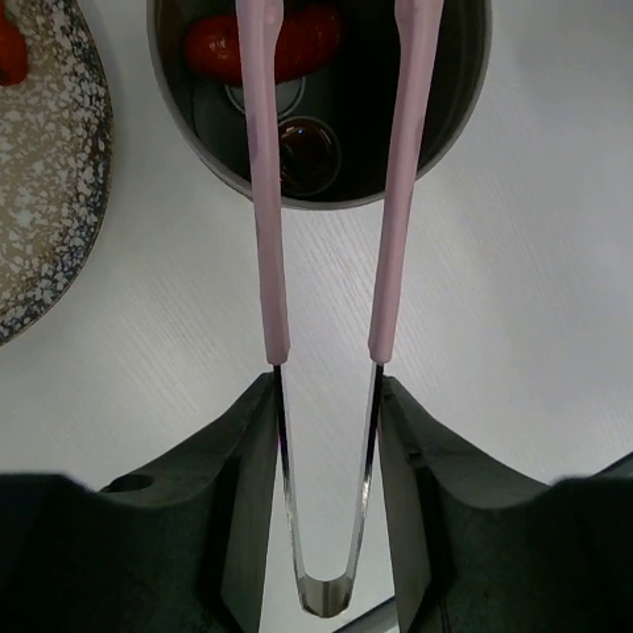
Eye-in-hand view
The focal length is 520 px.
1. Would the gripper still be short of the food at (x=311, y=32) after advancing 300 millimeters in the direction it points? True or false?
False.
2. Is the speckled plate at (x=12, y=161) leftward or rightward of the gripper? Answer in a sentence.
Relative to the end effector, the speckled plate at (x=12, y=161) falls on the left.
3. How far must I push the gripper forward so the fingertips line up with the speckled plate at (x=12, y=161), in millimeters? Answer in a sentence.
To be level with the speckled plate at (x=12, y=161), the gripper must still advance 157 millimeters.
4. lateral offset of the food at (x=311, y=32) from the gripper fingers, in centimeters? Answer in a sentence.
The arm's lateral step to align the jaws with the food at (x=311, y=32) is 1.1 centimeters to the left.
